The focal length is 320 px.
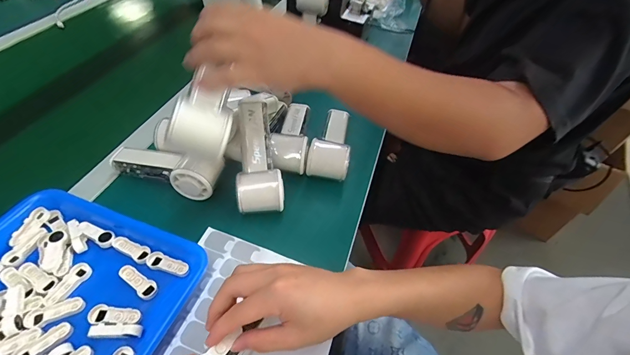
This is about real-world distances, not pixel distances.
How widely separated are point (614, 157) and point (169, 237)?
4.054 feet

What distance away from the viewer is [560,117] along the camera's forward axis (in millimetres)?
385

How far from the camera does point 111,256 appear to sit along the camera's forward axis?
38.2cm

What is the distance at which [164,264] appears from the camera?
0.379m

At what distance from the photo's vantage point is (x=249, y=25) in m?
0.300

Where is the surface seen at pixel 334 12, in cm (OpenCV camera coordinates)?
(4.1, -35.6, 69.1)

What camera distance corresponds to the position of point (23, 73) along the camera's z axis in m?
0.646

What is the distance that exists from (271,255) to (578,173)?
699 millimetres

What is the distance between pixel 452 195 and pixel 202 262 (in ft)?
1.786

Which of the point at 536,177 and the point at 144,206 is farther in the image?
the point at 536,177

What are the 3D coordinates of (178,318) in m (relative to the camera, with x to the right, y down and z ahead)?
(-0.149, 0.153, 0.348)

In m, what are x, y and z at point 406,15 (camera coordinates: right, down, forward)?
(0.312, -0.553, 1.093)

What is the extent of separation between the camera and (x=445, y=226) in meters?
0.739

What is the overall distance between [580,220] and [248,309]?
4.773ft

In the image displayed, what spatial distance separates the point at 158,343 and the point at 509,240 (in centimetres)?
144.3

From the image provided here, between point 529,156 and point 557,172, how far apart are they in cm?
9.9

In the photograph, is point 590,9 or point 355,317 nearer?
point 355,317

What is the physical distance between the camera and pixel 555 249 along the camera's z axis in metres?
1.364

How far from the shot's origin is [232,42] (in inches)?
12.13

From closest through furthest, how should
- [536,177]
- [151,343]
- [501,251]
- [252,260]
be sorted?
[151,343], [252,260], [536,177], [501,251]

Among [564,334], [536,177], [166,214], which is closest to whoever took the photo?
[564,334]

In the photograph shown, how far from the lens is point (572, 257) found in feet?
4.485

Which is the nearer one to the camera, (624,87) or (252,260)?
(252,260)
